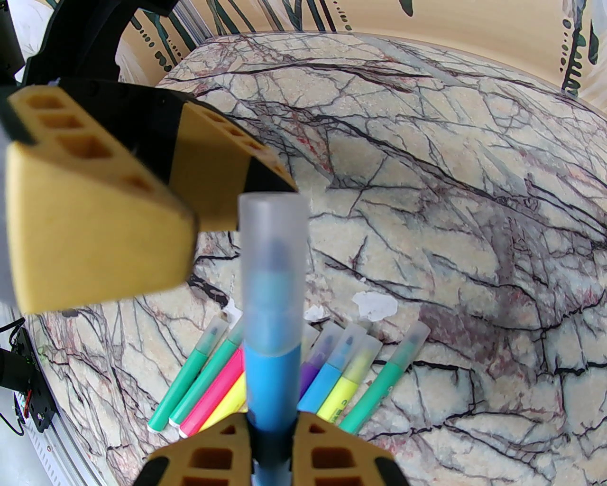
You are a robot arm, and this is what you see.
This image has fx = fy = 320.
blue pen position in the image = [271, 380]
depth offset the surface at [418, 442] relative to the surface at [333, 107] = -17.1 centimeters.
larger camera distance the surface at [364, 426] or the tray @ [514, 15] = Not in frame.
